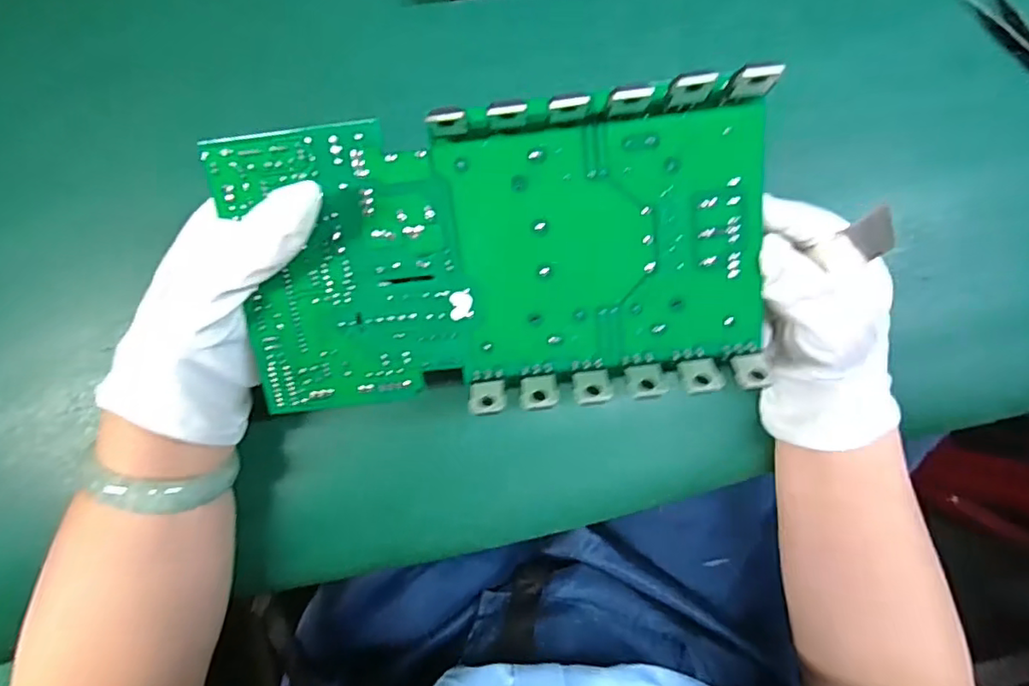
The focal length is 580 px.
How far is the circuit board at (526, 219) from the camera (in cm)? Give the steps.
Endpoints: (201, 154), (782, 74)
Physical size ≈ 24.5 cm
Size in the image = √((782 − 201)² + (154 − 74)²) = 586 px
Depth = focal length × physical size / size in the image = 580 × 24.5 / 586 = 24.2 cm
